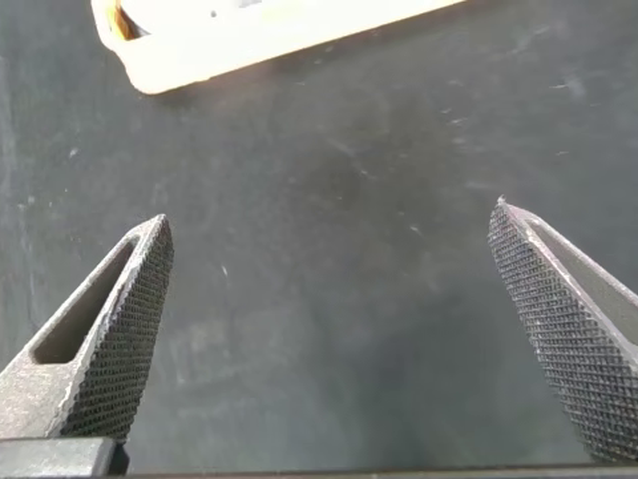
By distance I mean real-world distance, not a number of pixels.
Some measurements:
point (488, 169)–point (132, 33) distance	14.3 inches.
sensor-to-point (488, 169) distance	15.8 inches.
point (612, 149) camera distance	16.0 inches.
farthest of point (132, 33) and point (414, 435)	Point (132, 33).
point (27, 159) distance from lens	16.5 inches.
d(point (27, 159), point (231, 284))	10.1 inches.
